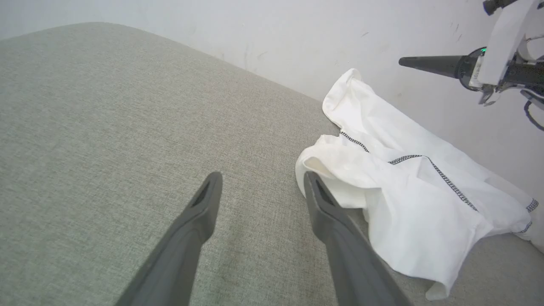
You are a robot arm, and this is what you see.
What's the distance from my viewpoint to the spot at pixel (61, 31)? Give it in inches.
11.3 inches.

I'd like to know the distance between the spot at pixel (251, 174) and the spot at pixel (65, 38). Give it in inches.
13.0 inches.

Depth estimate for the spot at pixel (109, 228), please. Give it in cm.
12.7 centimeters.

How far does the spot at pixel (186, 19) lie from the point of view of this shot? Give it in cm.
49.1 centimeters.

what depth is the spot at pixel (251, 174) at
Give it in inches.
7.3 inches.

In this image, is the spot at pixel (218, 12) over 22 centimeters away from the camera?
Yes.

